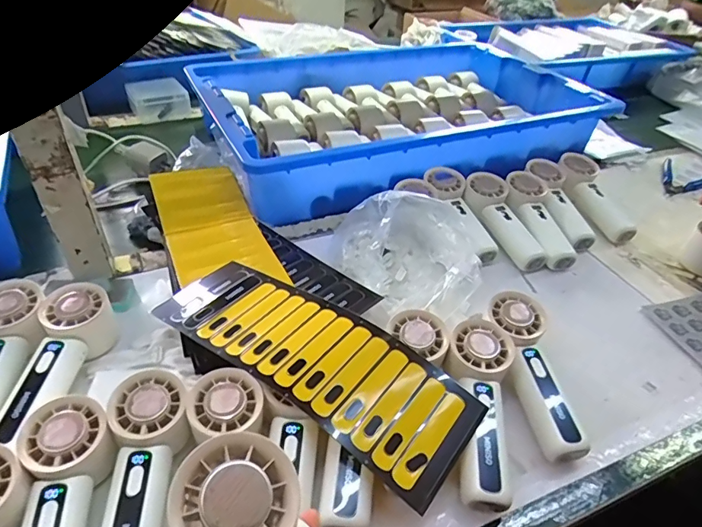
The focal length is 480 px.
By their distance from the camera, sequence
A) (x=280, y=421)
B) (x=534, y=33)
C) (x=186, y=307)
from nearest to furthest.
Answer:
(x=280, y=421), (x=186, y=307), (x=534, y=33)

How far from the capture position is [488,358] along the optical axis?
0.42 meters

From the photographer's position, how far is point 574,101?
93.5 cm

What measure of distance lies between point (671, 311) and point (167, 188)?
2.145 feet

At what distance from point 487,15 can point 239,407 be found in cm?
214.0

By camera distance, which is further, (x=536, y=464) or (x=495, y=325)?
(x=495, y=325)

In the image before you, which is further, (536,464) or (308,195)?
(308,195)

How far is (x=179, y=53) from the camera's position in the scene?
43.02 inches

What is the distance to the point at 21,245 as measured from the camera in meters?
0.61

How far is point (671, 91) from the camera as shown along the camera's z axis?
4.991 ft

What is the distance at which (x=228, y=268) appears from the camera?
1.729 ft

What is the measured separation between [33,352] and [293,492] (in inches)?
13.06

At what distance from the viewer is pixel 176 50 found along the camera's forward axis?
1.09 m

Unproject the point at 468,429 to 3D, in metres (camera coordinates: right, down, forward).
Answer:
(0.095, 0.134, 0.385)

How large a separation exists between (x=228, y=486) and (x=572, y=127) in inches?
32.12

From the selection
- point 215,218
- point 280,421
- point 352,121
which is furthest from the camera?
point 352,121

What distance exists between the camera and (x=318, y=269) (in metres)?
0.54

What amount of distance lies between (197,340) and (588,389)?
37.6 centimetres

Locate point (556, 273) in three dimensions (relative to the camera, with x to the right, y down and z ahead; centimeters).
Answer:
(26.0, 1.2, 60.5)

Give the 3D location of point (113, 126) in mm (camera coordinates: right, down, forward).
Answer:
(-480, -277, 963)

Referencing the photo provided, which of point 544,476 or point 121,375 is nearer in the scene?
point 544,476

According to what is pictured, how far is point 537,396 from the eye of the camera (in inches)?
16.55

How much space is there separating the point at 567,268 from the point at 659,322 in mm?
116
